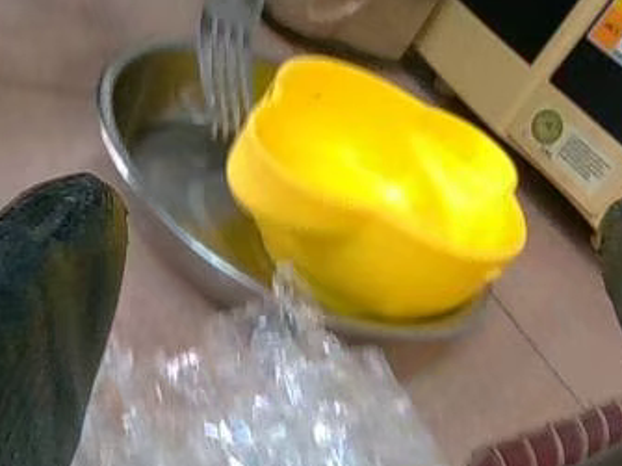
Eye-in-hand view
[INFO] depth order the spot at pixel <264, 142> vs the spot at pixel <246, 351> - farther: the spot at pixel <264, 142>
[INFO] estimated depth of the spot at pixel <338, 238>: 23.4 cm
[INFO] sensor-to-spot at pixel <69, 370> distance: 8.4 cm
